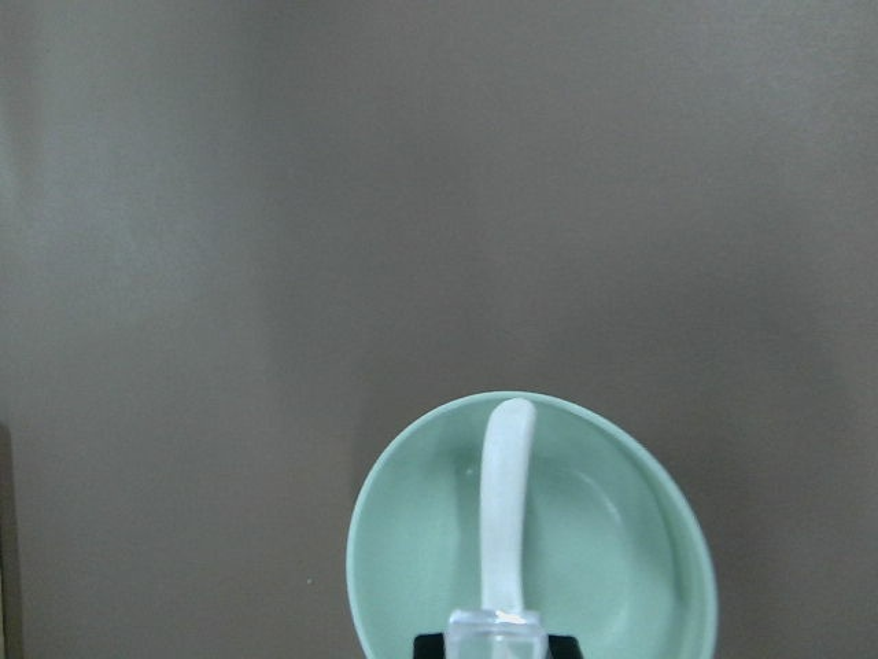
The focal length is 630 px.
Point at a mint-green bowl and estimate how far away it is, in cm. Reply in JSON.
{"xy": [618, 559], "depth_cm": 26.1}
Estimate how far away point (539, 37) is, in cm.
30.7
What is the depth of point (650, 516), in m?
0.25
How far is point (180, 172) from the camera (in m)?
0.38
